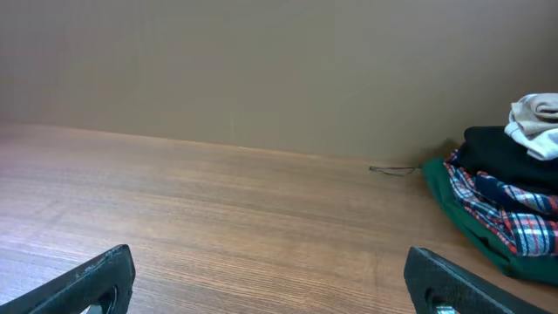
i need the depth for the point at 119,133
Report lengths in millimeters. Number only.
705
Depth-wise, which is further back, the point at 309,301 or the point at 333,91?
point at 333,91
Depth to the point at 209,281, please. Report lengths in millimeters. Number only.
312
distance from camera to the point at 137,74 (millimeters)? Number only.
627
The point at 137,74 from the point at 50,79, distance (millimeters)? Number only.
239
